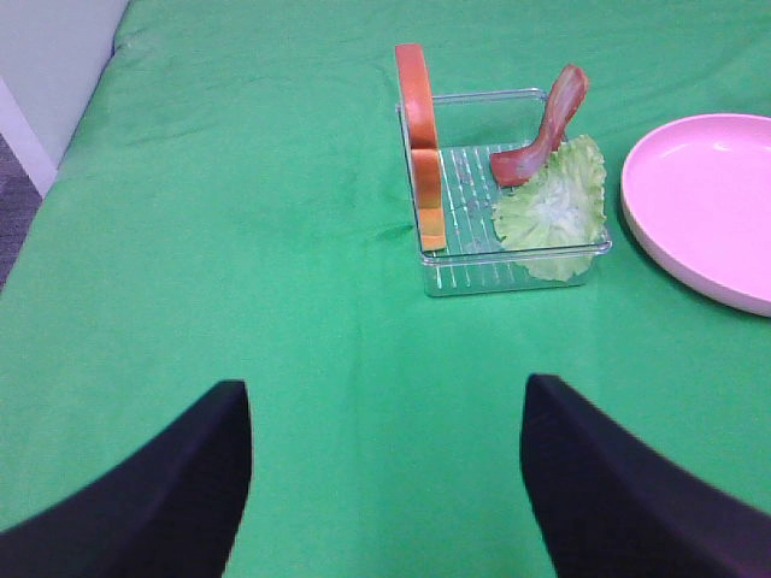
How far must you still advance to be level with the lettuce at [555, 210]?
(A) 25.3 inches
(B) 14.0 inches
(B)

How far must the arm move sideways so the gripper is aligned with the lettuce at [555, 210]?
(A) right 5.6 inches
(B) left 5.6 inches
(A)

